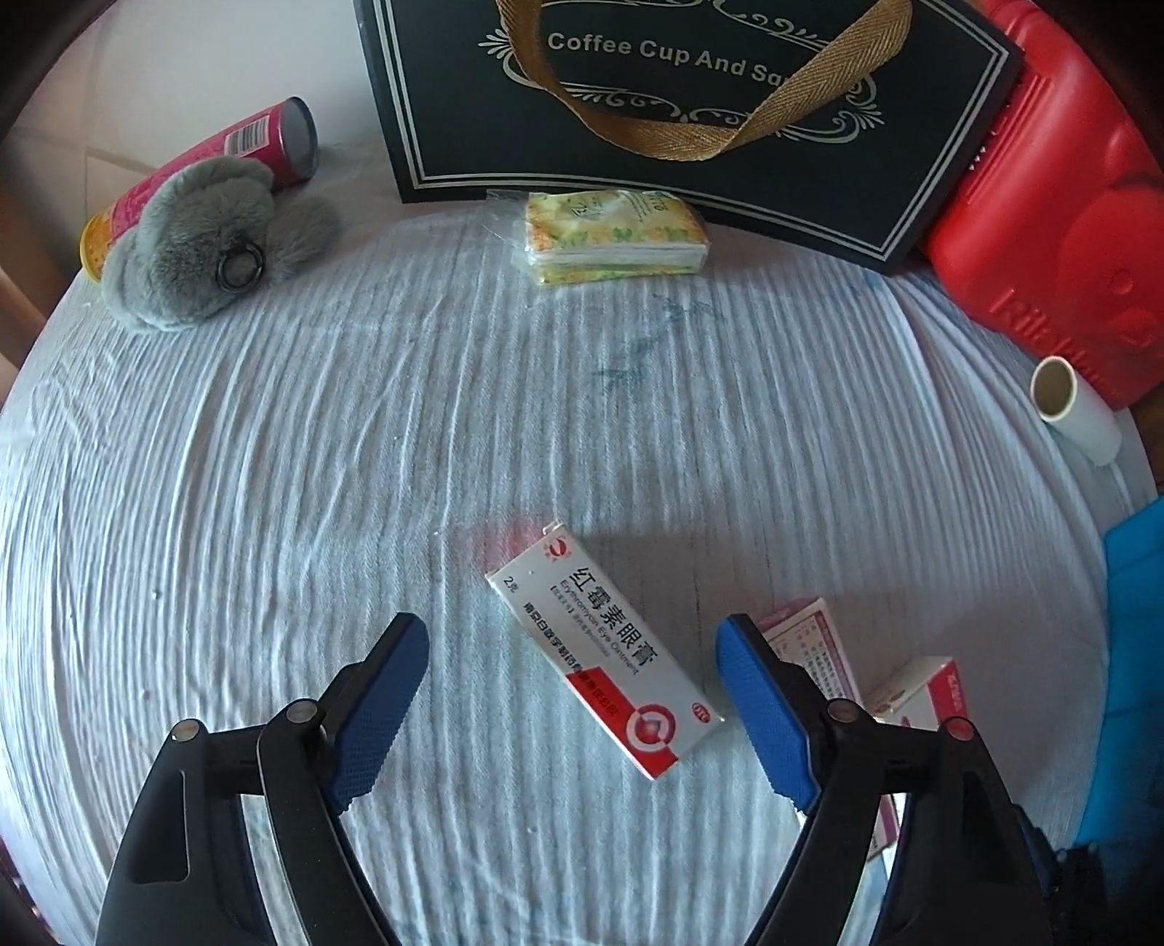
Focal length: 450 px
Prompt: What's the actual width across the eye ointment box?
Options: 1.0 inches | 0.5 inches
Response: 1.0 inches

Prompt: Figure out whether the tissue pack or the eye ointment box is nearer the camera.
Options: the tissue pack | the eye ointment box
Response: the eye ointment box

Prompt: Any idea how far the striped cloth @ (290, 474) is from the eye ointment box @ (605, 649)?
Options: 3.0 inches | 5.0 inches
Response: 5.0 inches

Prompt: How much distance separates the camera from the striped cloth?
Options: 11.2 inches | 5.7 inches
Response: 5.7 inches

